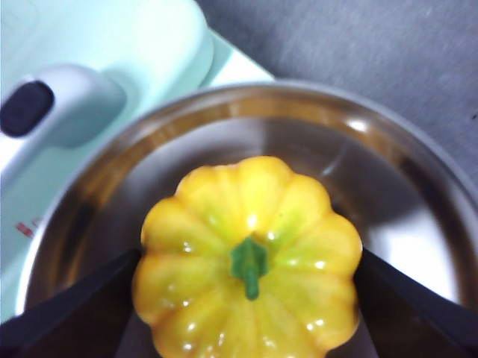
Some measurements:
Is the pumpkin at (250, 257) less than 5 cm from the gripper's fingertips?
yes

